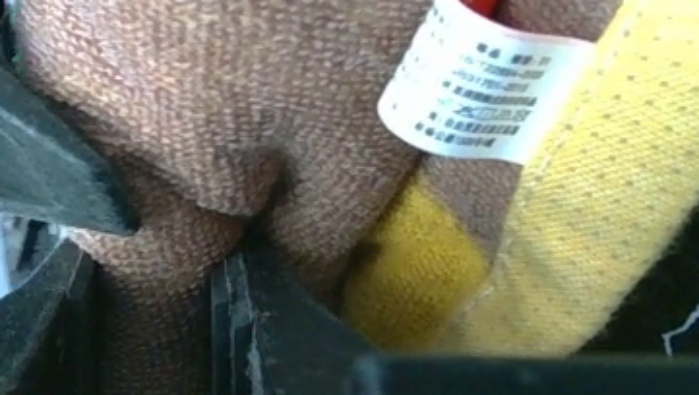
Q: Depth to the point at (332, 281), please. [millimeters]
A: Roughly 127 millimeters
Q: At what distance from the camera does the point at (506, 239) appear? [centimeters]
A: Roughly 10.1 centimeters
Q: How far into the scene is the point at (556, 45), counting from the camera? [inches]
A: Roughly 3.4 inches
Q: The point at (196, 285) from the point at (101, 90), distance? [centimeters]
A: Roughly 3.3 centimeters
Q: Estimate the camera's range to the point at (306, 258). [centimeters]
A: Roughly 12.0 centimeters
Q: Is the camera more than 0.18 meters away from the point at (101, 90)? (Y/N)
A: N
